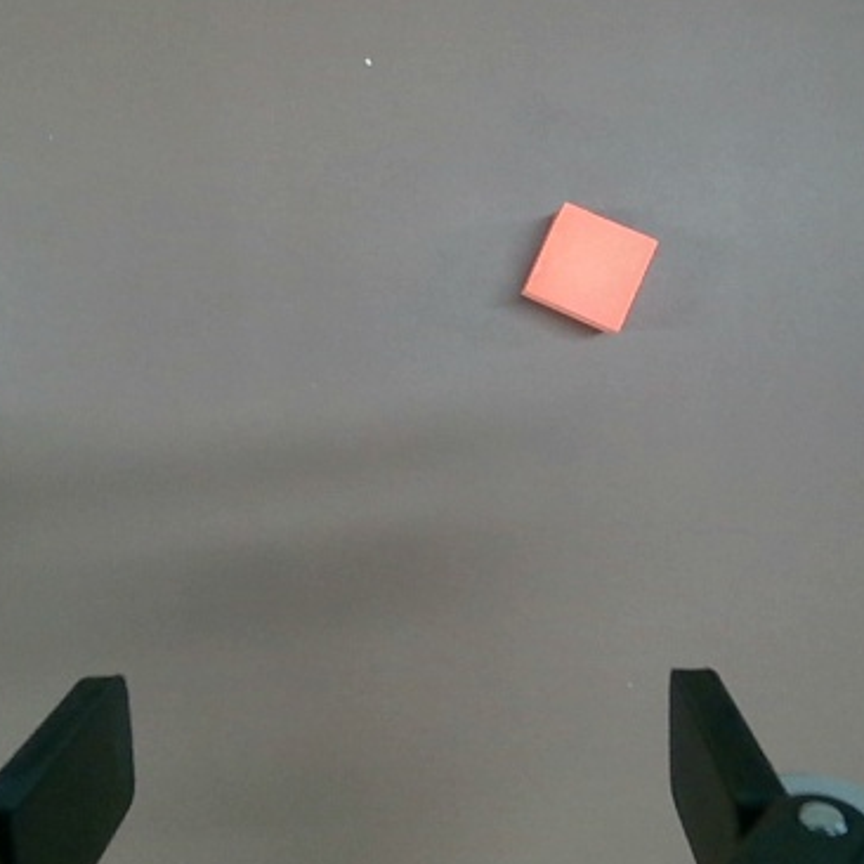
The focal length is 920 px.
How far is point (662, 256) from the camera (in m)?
0.605
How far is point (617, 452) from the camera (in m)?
0.611
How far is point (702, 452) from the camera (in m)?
0.609
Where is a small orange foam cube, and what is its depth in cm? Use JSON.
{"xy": [593, 258], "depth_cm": 54.8}
